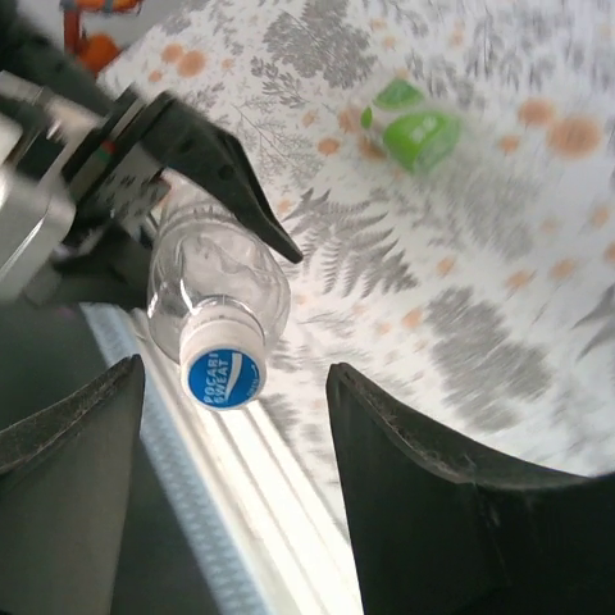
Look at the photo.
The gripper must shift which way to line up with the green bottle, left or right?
right
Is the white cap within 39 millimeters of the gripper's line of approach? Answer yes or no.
yes
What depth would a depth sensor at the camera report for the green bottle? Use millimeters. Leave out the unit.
457
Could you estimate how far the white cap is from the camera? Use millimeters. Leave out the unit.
169
